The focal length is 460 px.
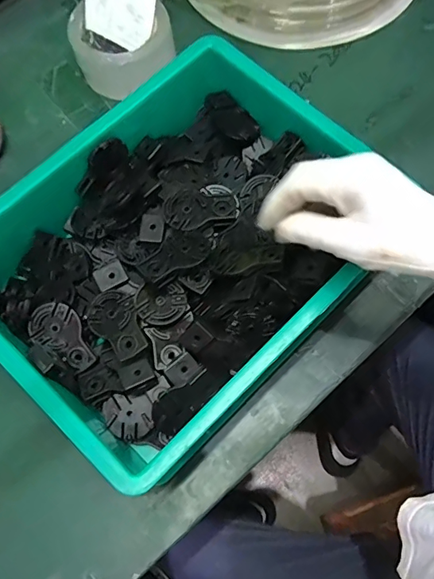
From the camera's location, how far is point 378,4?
0.582m

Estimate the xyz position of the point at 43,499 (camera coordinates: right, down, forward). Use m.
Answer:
(-0.151, 0.185, 0.394)

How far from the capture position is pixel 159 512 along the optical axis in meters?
0.384

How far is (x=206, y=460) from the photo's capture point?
0.395 metres

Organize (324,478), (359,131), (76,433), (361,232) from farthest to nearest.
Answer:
(324,478) > (359,131) > (76,433) > (361,232)

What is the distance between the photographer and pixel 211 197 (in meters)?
0.424

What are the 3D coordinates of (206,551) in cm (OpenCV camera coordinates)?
(-1.3, 33.6, 55.5)

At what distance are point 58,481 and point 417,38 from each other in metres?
0.620

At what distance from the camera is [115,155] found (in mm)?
451

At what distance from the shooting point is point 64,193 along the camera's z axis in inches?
18.50

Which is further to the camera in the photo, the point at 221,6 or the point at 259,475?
the point at 259,475

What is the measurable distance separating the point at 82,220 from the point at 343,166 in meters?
0.255

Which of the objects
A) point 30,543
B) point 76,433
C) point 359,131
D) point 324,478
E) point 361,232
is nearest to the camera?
point 361,232

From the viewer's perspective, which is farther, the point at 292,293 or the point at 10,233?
the point at 10,233

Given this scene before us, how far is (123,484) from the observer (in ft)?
1.036

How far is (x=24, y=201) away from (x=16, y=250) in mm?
45

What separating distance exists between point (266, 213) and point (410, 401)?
401 mm

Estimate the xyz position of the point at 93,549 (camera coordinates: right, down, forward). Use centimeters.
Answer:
(-10.5, 22.0, 37.2)

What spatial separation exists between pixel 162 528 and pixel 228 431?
10.0 cm

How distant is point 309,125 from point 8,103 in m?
0.344

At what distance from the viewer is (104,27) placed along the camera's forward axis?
51.7 cm

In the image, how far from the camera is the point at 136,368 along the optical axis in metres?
0.372
